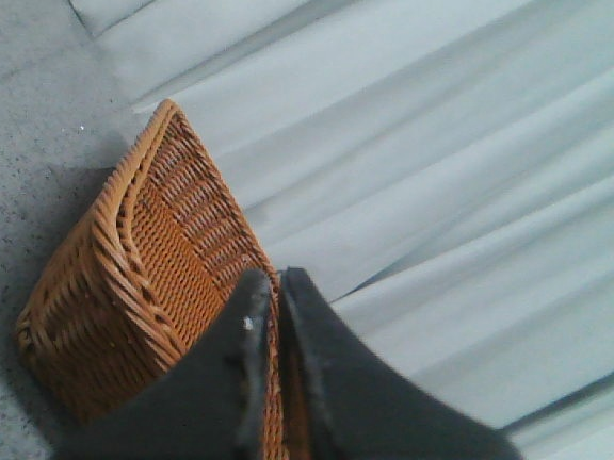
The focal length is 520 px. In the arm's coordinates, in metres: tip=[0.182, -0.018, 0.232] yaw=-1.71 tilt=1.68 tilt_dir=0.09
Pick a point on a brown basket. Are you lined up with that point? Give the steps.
Brown basket: at (100, 321)
Spot straight below the gripper: below the picture
Gap right in the picture ≈ -0.001 m
Gap up in the picture ≈ 0.086 m
Picture right, in the arm's axes = (cos(yaw), sin(yaw)) = (cos(-1.71), sin(-1.71)) = (-0.139, -0.990)
Picture up, in the arm's axes = (-sin(yaw), cos(yaw)) = (0.990, -0.139)
Move = gap right * picture right + gap up * picture up = -0.001 * (-0.139, -0.990) + 0.086 * (0.990, -0.139) = (0.085, -0.011) m
Target = tip + move = (0.182, -0.018) + (0.085, -0.011) = (0.267, -0.029) m
Distance to move = sqrt(0.085^2 + (-0.011)^2) = 0.086 m
Lined up (within 0.02 m)? 0.086 >= 0.02, so no
